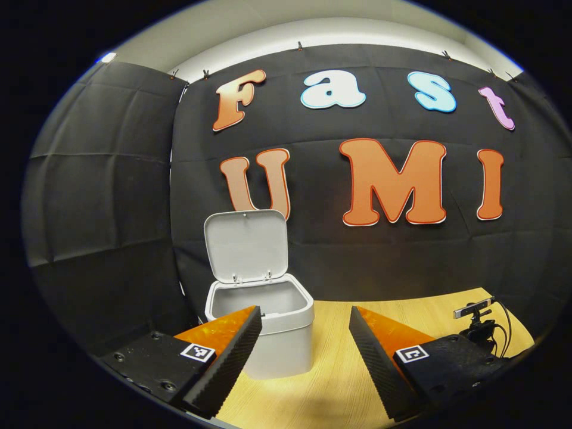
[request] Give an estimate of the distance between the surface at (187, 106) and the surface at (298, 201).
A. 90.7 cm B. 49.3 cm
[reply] A.
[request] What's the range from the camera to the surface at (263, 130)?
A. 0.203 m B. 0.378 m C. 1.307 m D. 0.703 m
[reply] D.
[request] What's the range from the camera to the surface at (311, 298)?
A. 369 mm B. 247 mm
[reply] A.
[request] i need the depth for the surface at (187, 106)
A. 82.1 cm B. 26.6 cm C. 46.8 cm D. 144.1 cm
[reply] A.
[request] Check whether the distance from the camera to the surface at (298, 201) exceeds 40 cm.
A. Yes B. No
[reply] A.
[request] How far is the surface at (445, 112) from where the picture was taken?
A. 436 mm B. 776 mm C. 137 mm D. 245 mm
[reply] A.
